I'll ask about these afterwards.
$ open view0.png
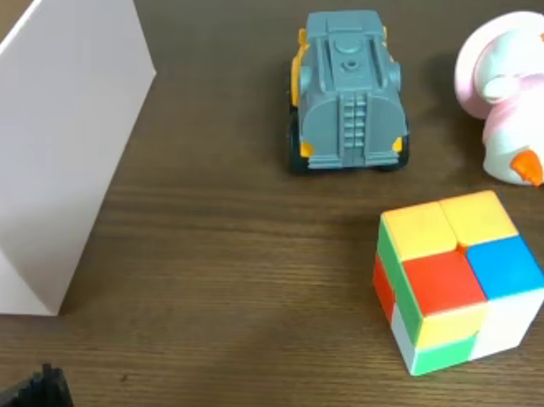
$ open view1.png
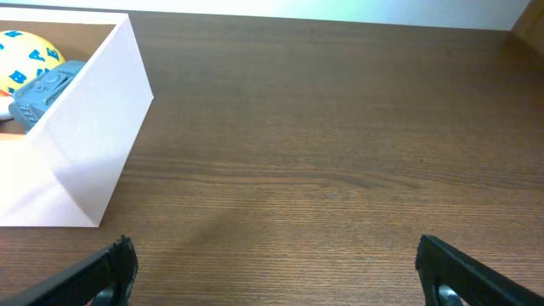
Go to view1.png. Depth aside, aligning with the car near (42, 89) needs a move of 19.8 centimeters left and 2.2 centimeters up.
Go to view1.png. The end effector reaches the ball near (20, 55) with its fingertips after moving 23.1 centimeters left, 4.7 centimeters up and 19.4 centimeters forward.
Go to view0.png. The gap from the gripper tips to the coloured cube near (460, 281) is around 11.2 centimeters.
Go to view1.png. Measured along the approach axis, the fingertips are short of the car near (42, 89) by 16.5 centimeters.
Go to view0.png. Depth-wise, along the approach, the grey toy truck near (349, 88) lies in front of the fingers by 16.9 centimeters.
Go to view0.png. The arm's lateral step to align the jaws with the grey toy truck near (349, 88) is 0.7 centimeters right.
